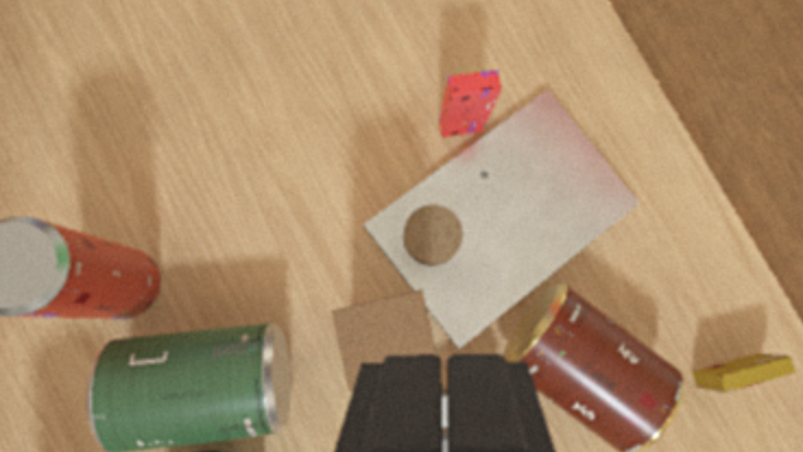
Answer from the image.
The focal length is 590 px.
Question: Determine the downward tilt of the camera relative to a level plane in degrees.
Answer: 80

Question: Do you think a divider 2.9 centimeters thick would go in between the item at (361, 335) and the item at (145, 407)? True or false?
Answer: true

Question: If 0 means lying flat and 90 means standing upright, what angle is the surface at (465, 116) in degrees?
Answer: 90

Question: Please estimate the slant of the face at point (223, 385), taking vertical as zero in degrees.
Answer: 89

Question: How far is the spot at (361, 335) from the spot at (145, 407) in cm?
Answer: 15.7

